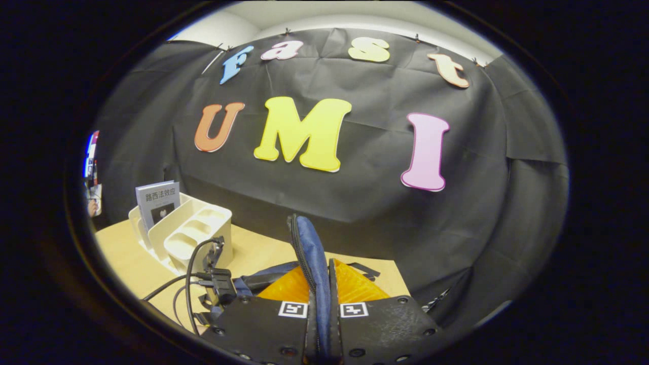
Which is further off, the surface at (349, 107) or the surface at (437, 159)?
The surface at (349, 107)
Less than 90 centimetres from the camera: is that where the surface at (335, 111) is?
Yes
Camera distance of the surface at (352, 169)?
Approximately 52.5 centimetres
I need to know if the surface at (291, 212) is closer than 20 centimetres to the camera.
No
